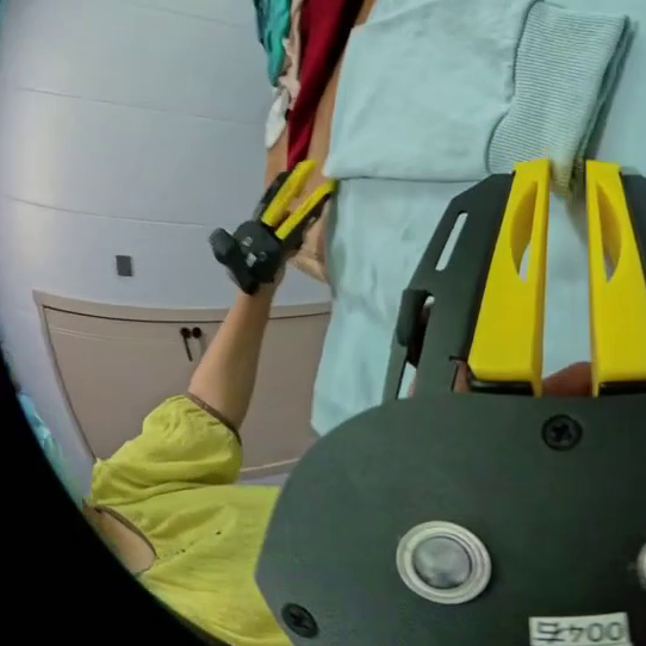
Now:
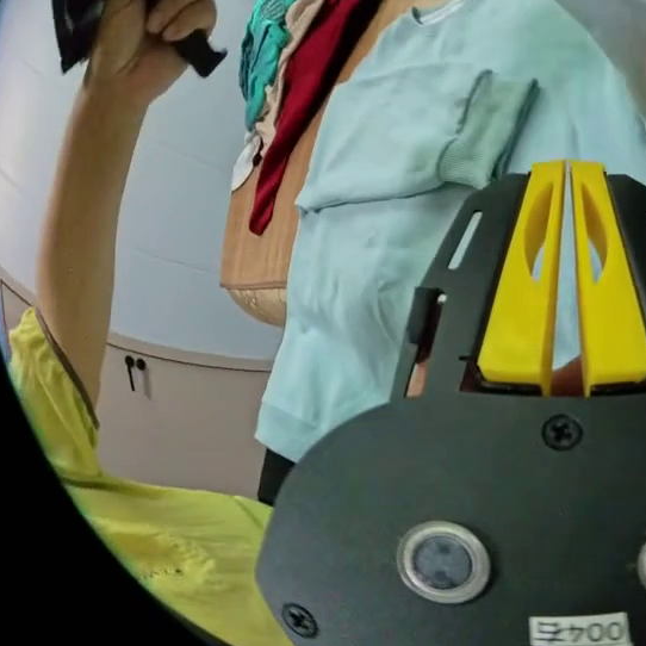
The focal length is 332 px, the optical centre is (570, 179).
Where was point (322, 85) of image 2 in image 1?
[339, 30]
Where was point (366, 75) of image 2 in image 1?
[383, 15]
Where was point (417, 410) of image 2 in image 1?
on the gripper
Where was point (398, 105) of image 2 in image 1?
[424, 52]
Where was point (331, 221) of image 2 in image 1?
[361, 195]
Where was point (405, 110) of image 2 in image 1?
[433, 59]
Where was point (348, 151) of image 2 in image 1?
[372, 112]
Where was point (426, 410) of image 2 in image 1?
on the gripper
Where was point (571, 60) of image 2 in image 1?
out of view
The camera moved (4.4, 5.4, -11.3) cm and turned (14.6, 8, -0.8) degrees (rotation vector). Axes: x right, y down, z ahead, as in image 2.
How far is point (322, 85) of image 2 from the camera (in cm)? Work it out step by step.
Match in image 1: (339, 30)
Lens distortion: too large to triangulate
Depth by eye ≈ 72.4 cm
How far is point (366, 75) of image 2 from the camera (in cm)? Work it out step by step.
Match in image 1: (383, 15)
Lens distortion: too large to triangulate
Depth by eye ≈ 58.9 cm
